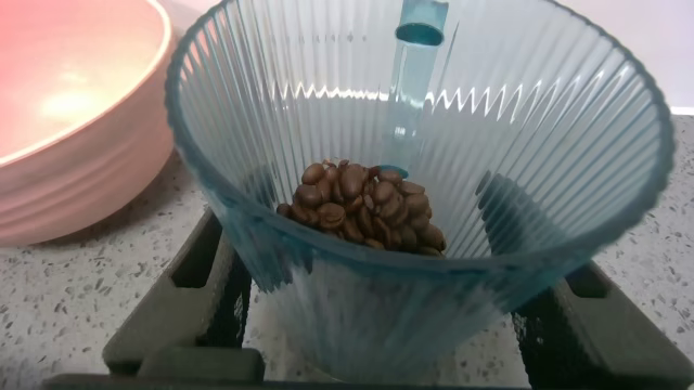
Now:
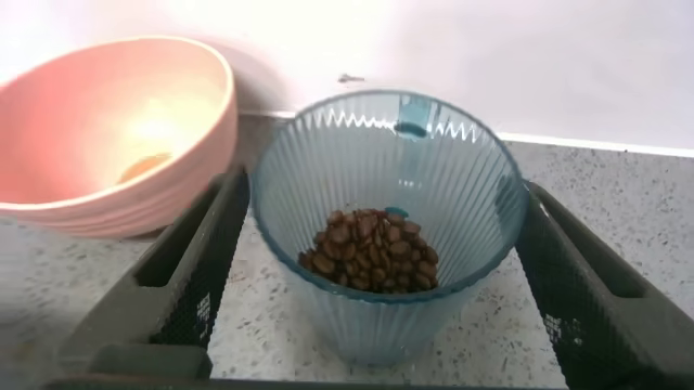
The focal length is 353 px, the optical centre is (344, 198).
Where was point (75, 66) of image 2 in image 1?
out of view
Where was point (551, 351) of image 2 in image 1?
hidden
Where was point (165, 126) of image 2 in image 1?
[90, 103]
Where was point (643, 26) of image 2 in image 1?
out of view
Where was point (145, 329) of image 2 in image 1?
on the gripper
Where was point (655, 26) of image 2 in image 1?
out of view
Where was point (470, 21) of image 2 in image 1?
out of view
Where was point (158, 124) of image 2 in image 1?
[81, 100]
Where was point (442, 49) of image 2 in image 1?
out of view
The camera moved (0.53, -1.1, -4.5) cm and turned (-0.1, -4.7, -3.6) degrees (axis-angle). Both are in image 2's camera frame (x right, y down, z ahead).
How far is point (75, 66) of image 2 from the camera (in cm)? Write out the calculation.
Match in image 1: out of view, so can't triangulate
Estimated depth ≈ 23.0 cm
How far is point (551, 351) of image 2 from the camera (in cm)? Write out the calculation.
Match in image 1: hidden, so can't triangulate
Estimated depth ≈ 17.7 cm
